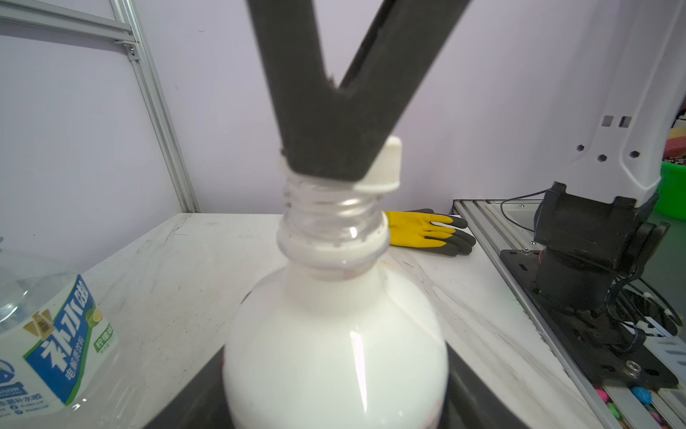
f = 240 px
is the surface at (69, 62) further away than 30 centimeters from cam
yes
